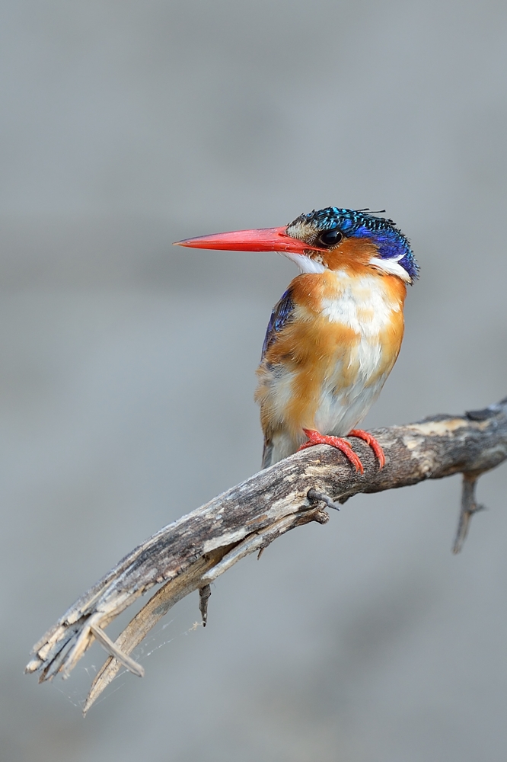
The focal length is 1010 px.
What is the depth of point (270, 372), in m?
0.339
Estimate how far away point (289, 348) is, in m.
0.326
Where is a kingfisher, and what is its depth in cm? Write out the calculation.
Pixel: (327, 325)
Opposite edges: (314, 444), (341, 209)
Size in pixels = sqrt((341 - 314)^2 + (444 - 209)^2) = 237 px
True size: about 7.5 cm
Depth = focal length * true size / size in pixels = 1010 * 7.5 / 237 = 32.0 cm
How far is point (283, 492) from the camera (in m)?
0.294
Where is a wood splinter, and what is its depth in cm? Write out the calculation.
Pixel: (466, 510)
Opposite edges: (458, 552), (473, 475)
Size in pixels = sqrt((473 - 458)^2 + (552 - 475)^2) = 78 px
True size: about 2.9 cm
Depth = focal length * true size / size in pixels = 1010 * 2.9 / 78 = 37.6 cm
